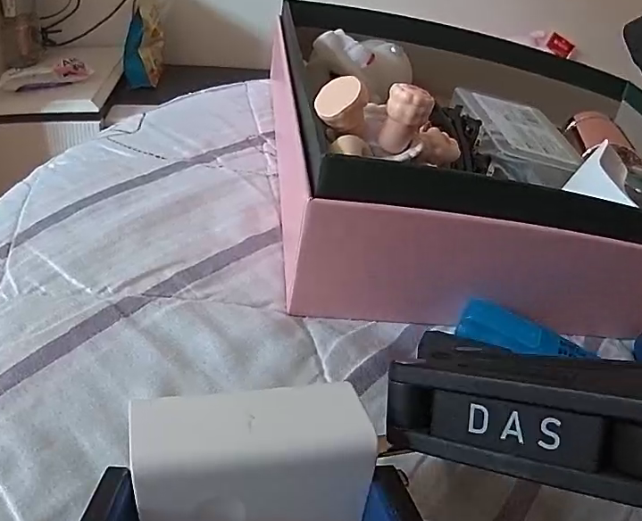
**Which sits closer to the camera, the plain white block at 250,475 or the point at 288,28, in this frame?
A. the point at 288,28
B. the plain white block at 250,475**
B.

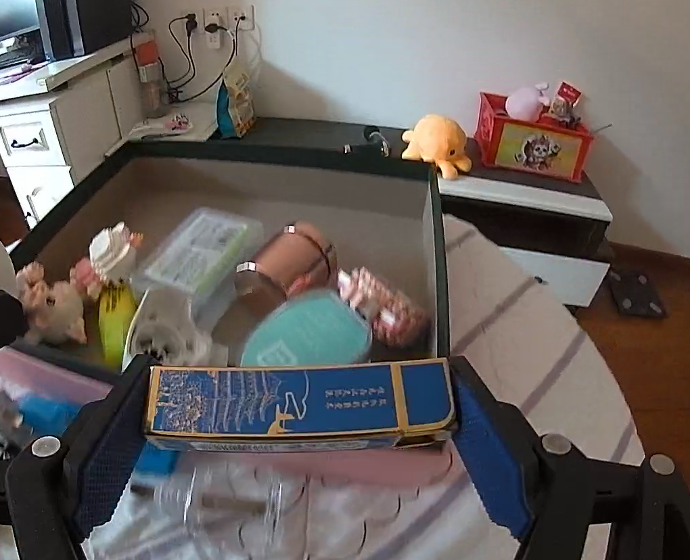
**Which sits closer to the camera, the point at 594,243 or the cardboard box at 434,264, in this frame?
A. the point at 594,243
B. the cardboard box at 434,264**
B.

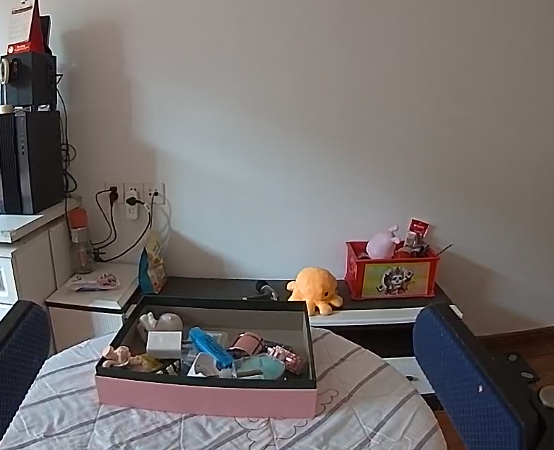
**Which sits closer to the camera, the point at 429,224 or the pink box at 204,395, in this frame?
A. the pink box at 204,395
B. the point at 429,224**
A.

